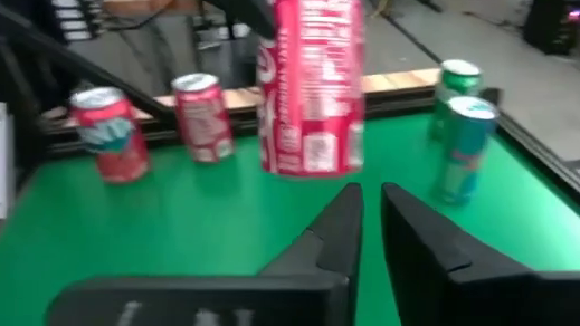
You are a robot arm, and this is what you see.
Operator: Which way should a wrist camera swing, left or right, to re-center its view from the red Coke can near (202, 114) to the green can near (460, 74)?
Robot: Right
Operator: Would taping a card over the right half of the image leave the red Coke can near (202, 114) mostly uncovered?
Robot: Yes
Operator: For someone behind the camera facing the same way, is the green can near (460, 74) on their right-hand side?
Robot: Yes
